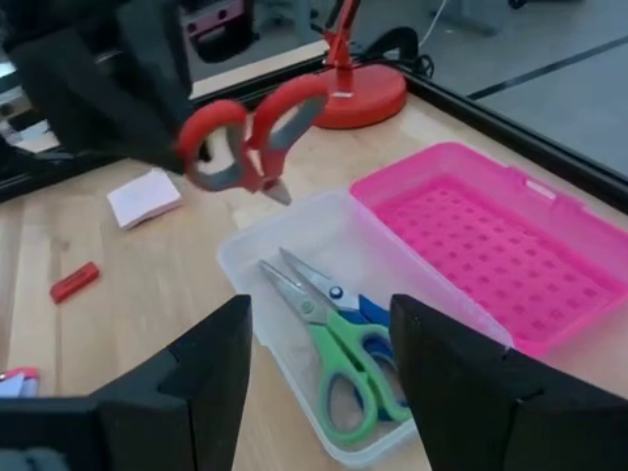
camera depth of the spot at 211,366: 0.07 m
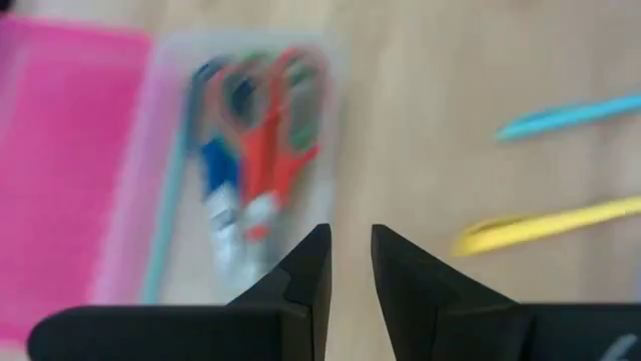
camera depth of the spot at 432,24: 0.23 m
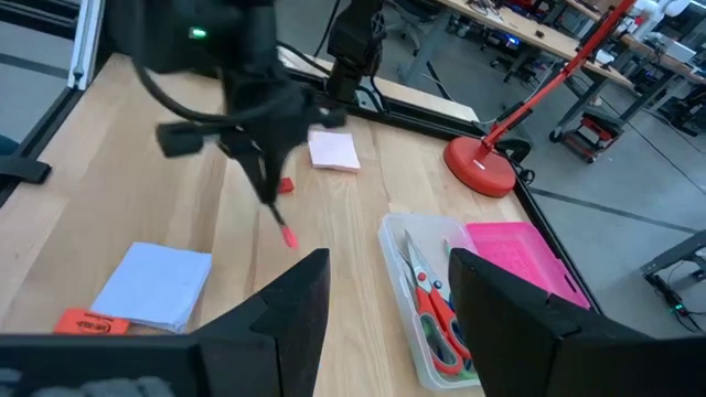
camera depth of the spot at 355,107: 0.65 m
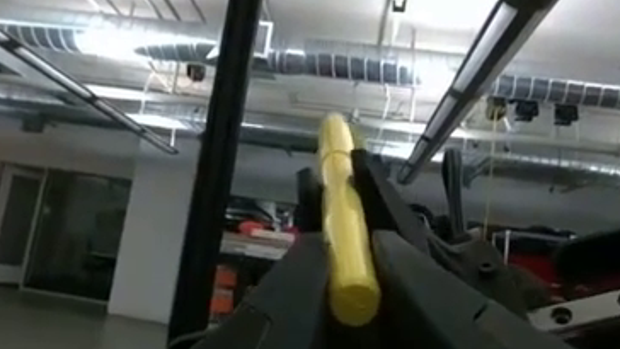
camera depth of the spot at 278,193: 5.32 m
